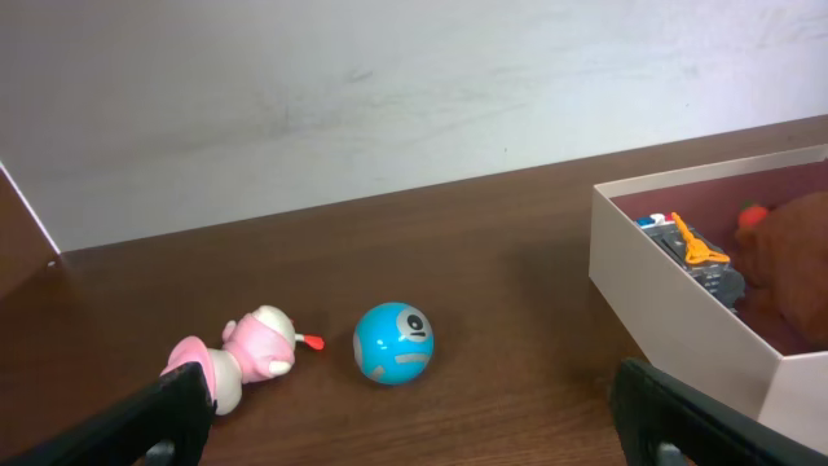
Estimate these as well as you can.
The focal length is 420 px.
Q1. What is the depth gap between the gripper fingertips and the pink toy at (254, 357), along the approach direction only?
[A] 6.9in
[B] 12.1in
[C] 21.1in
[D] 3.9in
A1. [A] 6.9in

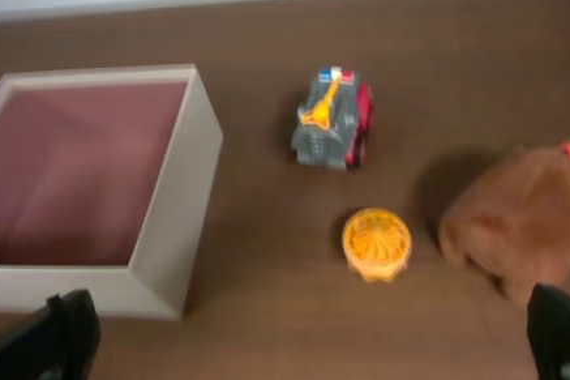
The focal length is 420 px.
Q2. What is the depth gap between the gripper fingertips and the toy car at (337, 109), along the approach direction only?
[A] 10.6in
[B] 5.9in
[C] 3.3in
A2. [A] 10.6in

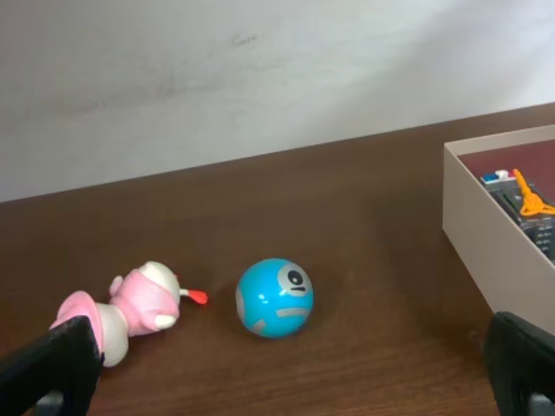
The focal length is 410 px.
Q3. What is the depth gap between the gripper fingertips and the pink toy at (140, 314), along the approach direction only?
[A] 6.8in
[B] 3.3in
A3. [A] 6.8in

